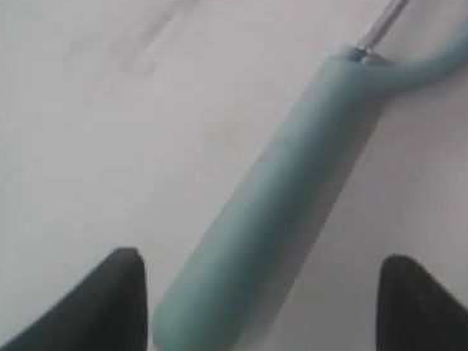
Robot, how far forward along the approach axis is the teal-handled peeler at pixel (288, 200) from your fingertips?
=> The teal-handled peeler at pixel (288, 200): 48 mm.
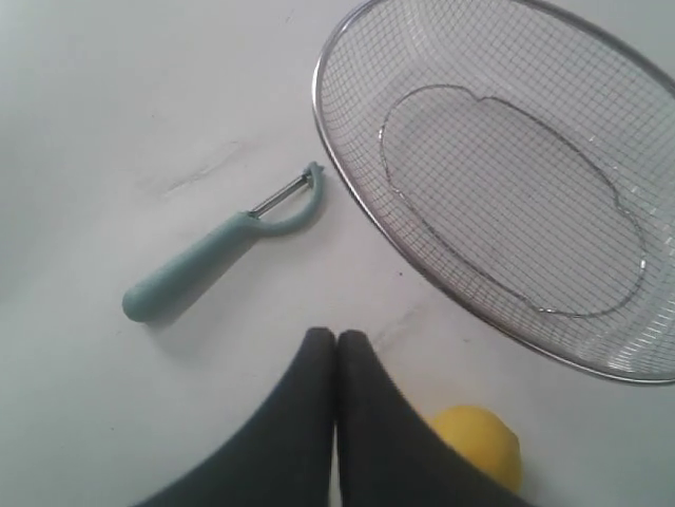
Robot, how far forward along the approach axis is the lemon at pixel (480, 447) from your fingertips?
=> The lemon at pixel (480, 447): 113 mm.
